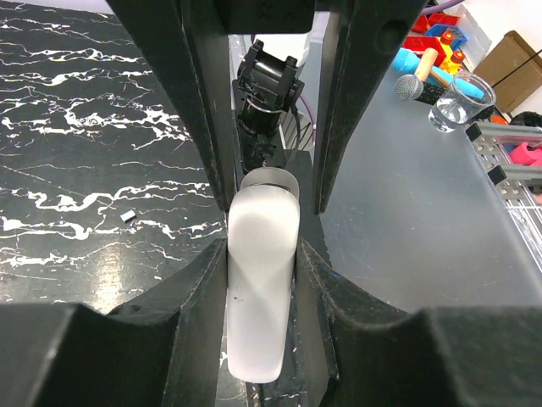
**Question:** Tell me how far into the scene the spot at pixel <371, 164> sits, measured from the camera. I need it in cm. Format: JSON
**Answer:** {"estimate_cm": 57.6}

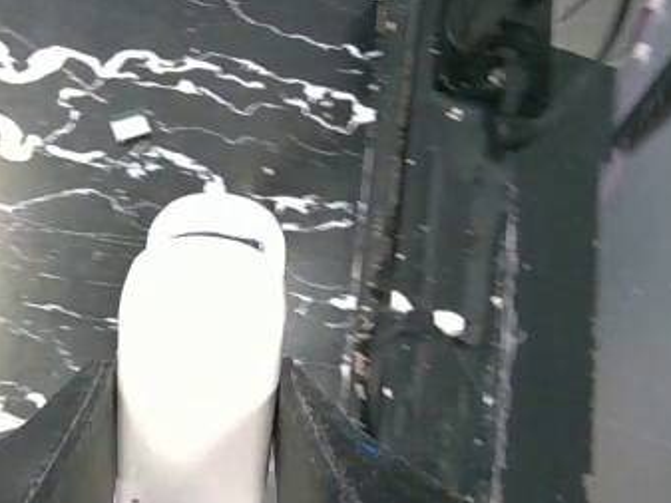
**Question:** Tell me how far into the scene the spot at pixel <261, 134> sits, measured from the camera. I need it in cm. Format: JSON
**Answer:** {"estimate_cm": 40.5}

